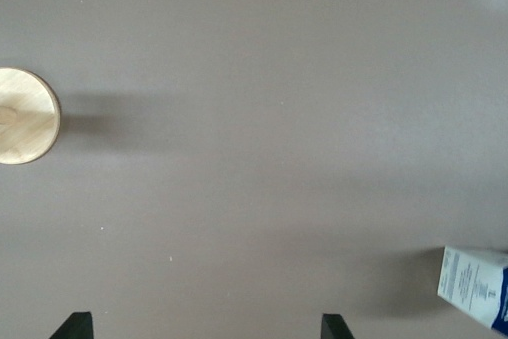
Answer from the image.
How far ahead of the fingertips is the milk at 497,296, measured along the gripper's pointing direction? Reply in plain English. The axial distance from the jaws to the milk at 497,296 is 26.3 centimetres.
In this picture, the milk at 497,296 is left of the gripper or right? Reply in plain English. Measured against the claw, the milk at 497,296 lies right.
